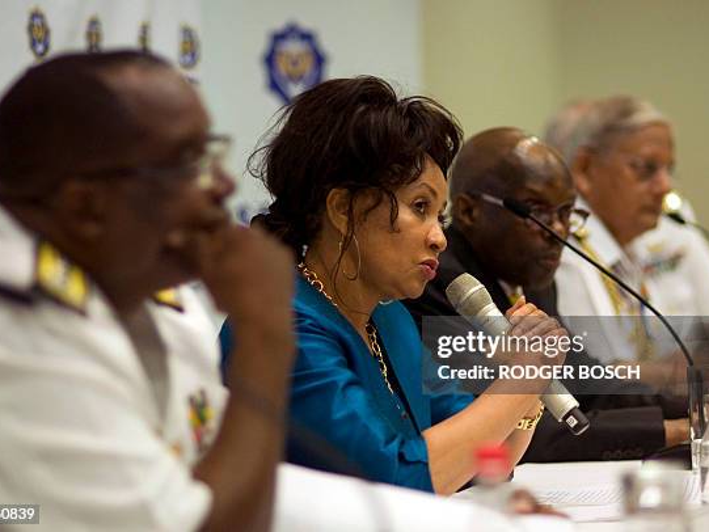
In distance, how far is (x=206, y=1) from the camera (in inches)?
327

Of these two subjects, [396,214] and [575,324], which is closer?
[396,214]

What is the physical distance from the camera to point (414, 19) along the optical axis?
9.51 m

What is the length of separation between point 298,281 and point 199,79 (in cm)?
353

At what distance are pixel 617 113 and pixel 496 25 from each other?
2.24 m

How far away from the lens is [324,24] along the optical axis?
8.94 metres

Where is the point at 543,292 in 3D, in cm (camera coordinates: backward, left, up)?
(-637, -48, -7)

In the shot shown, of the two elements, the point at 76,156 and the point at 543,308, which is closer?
the point at 76,156

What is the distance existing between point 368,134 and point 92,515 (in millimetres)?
2141

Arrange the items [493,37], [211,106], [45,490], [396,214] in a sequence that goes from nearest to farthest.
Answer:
[45,490] → [396,214] → [211,106] → [493,37]

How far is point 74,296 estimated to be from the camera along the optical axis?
2.35 m

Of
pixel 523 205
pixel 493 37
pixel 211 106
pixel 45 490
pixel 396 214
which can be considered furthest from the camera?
pixel 493 37

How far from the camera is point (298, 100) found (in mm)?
4459

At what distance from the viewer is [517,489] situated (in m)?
3.13

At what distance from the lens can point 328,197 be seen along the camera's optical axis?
4.40m

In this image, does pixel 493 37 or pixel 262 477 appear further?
pixel 493 37

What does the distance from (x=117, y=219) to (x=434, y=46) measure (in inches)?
320

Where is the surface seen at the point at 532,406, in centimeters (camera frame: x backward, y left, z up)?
(-461, -33, -26)

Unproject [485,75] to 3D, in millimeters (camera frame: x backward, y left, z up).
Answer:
(-10892, -566, 823)

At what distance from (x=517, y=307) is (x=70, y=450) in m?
2.47

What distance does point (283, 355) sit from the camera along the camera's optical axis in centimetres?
254

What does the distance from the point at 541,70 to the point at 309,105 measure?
7.51 meters

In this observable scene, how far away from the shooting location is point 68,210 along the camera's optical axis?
2392 mm
